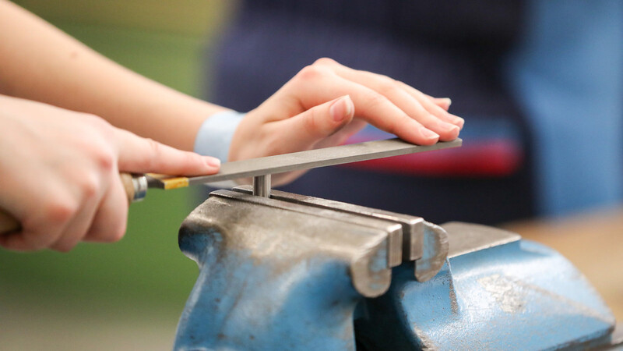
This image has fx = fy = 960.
> Farther one, the metal vise jaw plate near (399, 243) or the point at (487, 254)?
The point at (487, 254)
> What is the distance between the point at (107, 175) and the point at (371, 267), measured point to point? No need to be exact.
0.15 meters
> If you stretched a string from the point at (286, 239) straight to the metal vise jaw plate near (399, 243), how long would it be? No need to be exact.
0.07 meters
